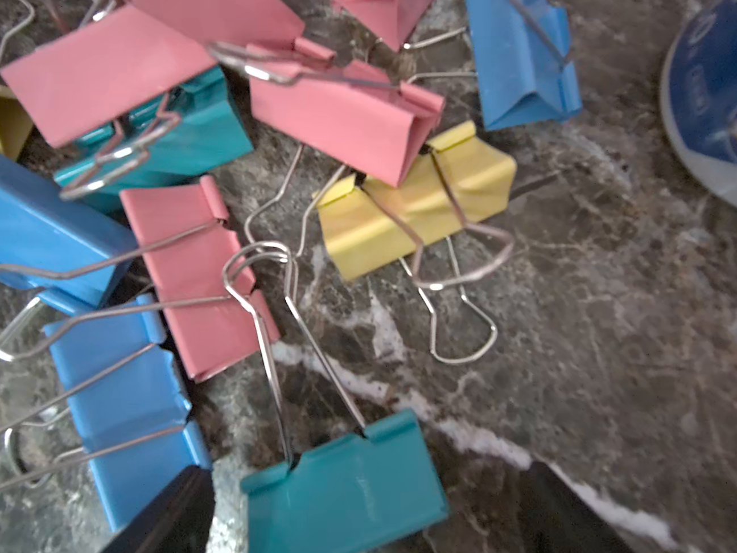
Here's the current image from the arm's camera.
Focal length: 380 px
The approach-axis offset between the TCP and the yellow clip at pixel <365, 241> is 0.030 m.
For a straight-on approach to the teal clip at pixel <338, 502>, shift the end effector 0.006 m left and 0.004 m down.
In the gripper frame, the vertical correction needed to align with the yellow clip at pixel <365, 241> is 0.049 m up.
